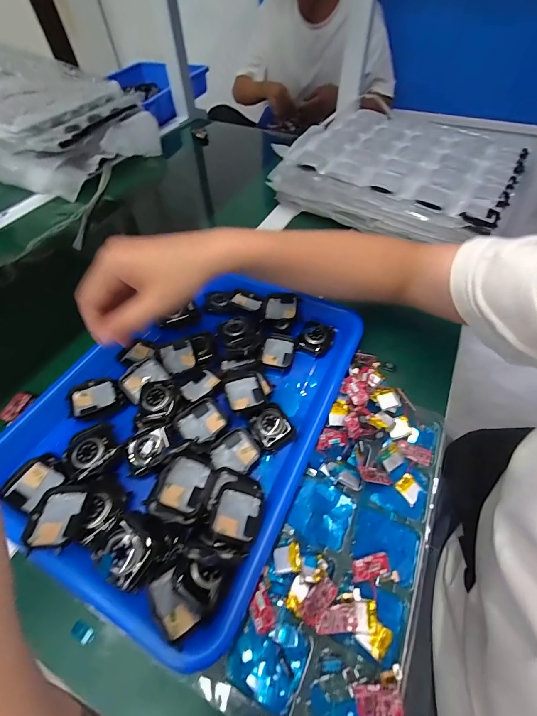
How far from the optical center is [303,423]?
0.315 metres

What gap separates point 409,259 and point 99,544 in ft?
1.155

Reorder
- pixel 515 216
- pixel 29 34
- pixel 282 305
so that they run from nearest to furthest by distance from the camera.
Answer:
pixel 282 305 → pixel 515 216 → pixel 29 34

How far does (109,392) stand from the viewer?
323 mm

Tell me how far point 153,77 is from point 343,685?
4.223 feet

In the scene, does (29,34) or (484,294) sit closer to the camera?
(484,294)

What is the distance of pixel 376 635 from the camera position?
23.5cm

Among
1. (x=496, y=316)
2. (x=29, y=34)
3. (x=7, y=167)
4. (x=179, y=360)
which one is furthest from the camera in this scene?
(x=29, y=34)

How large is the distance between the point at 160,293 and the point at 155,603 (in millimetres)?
216

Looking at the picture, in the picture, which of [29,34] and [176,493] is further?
[29,34]

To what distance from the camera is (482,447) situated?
421mm

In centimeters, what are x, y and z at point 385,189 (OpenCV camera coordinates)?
(16.0, -23.2, 42.7)

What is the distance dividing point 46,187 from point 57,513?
23.67 inches

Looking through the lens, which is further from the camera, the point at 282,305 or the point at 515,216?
the point at 515,216

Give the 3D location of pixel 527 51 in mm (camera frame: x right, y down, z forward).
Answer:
(487, -578, 567)

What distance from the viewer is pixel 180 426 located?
301 mm

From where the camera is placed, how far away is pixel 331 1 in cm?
64.9

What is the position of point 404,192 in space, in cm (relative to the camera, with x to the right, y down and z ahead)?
(18.5, -22.6, 42.5)

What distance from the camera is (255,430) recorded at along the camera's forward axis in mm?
304

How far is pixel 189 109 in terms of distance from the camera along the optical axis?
0.762m

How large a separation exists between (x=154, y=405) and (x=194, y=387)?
4.7 cm

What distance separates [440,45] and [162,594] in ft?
2.942

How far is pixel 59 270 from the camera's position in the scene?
0.720 meters
